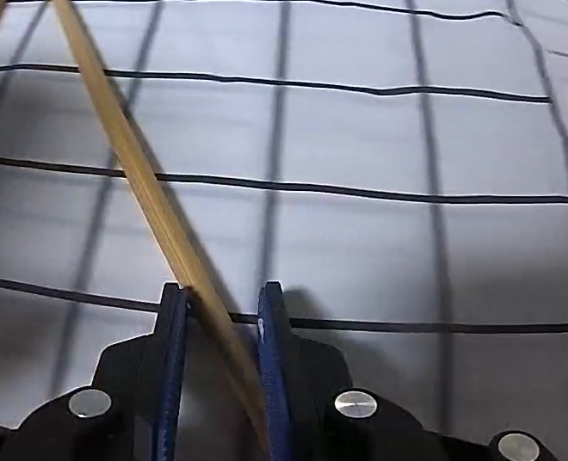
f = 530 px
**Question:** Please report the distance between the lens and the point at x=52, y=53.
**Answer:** 6.5 in

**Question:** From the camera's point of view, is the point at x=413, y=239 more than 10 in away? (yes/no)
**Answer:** no

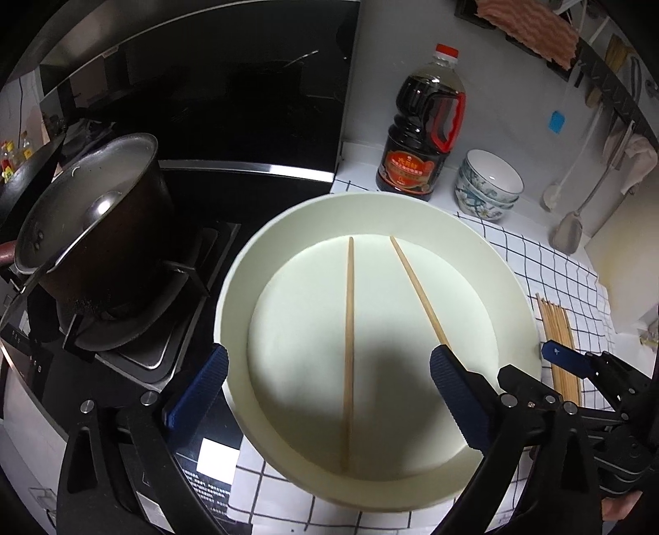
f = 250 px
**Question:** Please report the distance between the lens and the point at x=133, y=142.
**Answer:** 7.2 in

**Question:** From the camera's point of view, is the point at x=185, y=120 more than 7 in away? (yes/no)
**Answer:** yes

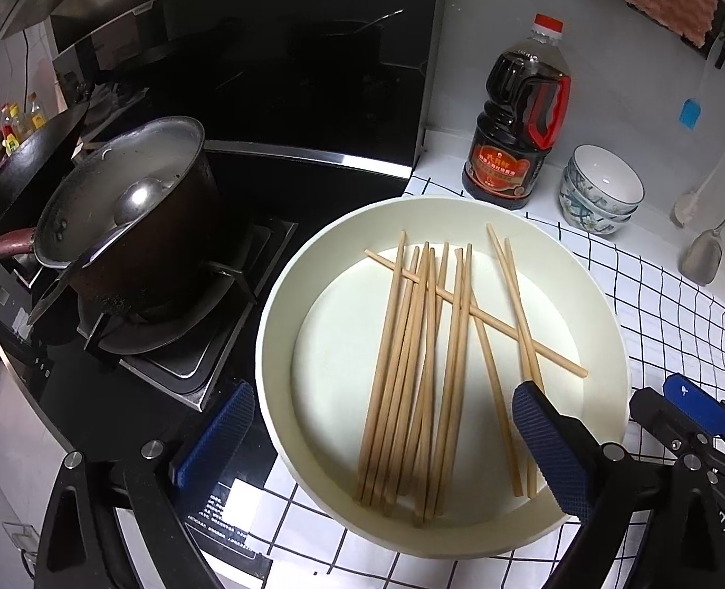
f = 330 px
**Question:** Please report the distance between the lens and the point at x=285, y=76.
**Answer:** 13.8 in

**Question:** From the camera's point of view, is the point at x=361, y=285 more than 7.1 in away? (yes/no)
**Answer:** yes

